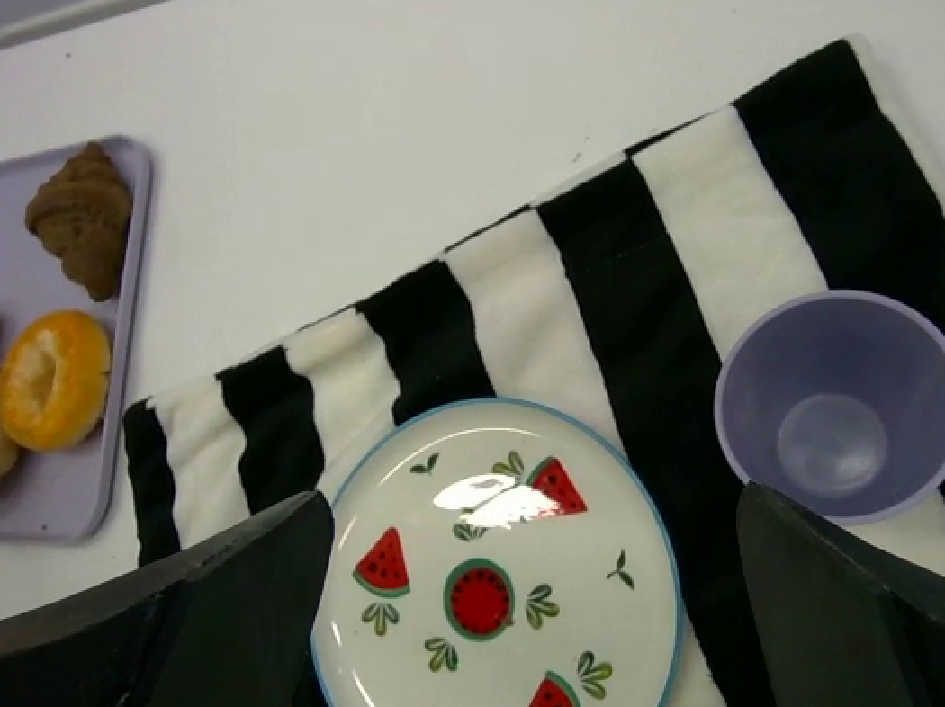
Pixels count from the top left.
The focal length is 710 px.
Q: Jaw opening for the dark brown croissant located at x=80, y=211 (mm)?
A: 65 mm
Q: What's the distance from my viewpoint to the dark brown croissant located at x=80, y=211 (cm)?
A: 48.7 cm
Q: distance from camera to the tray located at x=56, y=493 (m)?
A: 0.500 m
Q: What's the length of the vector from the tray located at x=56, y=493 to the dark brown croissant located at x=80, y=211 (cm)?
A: 19.9 cm
